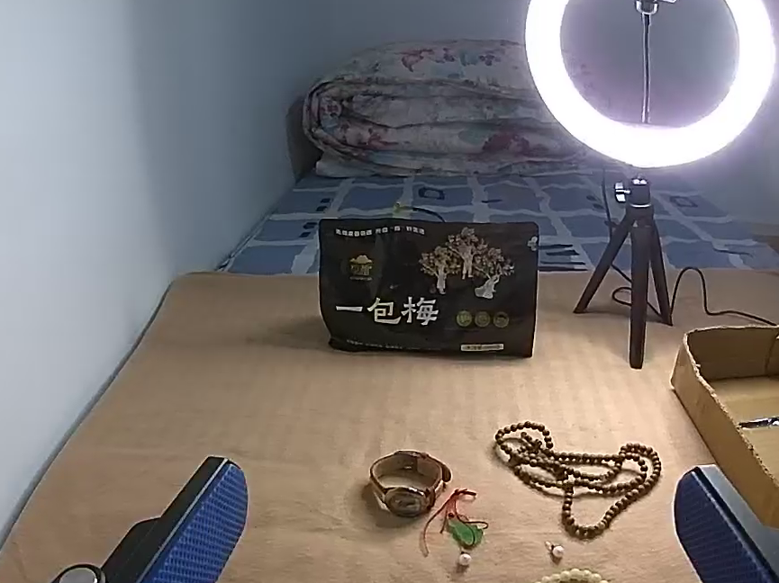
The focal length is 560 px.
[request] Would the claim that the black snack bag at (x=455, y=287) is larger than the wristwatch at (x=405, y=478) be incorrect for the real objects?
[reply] No
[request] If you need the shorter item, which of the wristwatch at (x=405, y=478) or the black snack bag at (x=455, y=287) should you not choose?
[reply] The black snack bag
